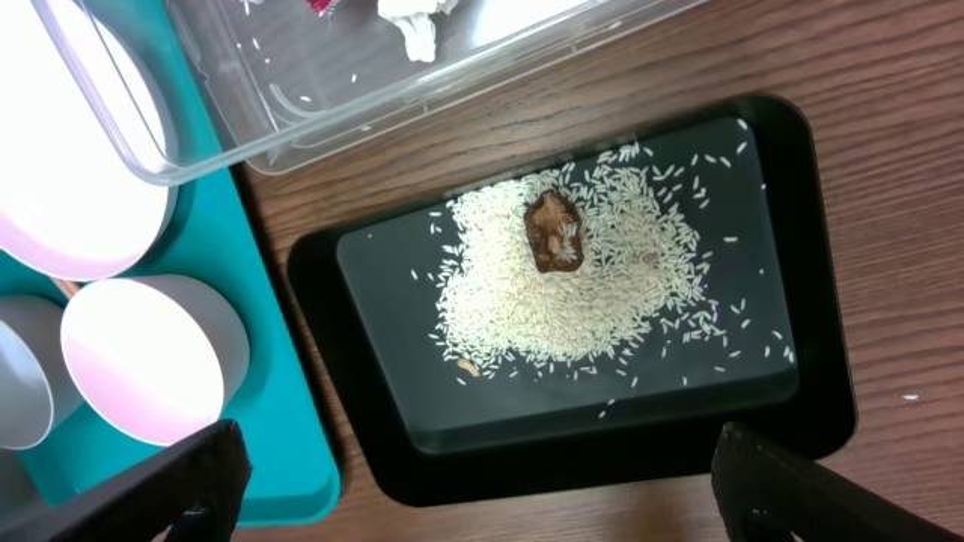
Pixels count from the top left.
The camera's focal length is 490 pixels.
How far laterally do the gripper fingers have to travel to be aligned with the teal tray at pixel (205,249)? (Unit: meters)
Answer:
Left: 0.188 m
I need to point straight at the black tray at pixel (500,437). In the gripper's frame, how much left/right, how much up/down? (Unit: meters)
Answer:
Right: 0.014 m, down: 0.168 m
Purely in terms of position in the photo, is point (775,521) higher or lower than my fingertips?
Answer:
Lower
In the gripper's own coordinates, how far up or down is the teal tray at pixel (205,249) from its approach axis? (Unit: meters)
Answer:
Down: 0.055 m
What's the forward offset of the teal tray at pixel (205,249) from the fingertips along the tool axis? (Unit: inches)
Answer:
Roughly 9.3 in
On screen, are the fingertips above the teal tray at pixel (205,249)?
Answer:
No
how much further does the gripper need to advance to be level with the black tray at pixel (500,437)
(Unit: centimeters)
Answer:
Roughly 18.0 cm
